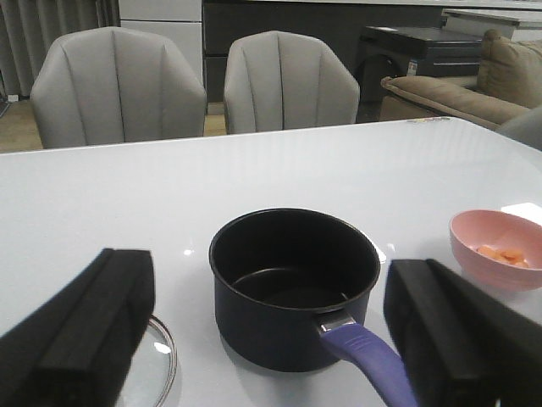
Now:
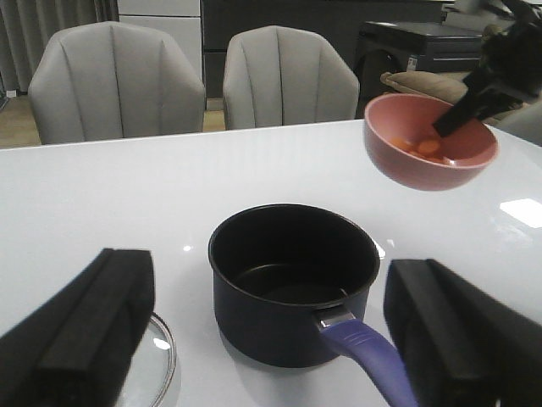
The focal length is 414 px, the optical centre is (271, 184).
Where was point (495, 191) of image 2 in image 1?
[496, 195]
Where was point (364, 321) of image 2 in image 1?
[365, 326]
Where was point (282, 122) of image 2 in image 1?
[283, 126]
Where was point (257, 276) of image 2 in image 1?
[257, 280]
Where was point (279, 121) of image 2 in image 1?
[279, 126]
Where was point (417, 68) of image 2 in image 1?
[417, 72]
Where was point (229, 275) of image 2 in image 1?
[229, 279]
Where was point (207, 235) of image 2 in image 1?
[207, 239]
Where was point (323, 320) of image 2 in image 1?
[323, 325]
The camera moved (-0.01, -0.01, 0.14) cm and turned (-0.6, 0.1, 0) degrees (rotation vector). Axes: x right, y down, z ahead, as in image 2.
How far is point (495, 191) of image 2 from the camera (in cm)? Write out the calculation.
In image 1: (496, 195)
Lens distortion: small
Corrected for the turn = (496, 195) rotated by (0.6, -0.1, 0) degrees = (495, 191)
Shift in x = 495 - 495 = 0 px, too small to triangulate
Depth ≈ 73.3 cm
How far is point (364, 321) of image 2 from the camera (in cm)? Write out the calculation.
In image 1: (365, 326)
Lens distortion: small
Corrected for the turn = (365, 326) rotated by (0.6, -0.1, 0) degrees = (364, 321)
Shift in x = 364 - 364 = 0 px, too small to triangulate
Depth ≈ 44.3 cm
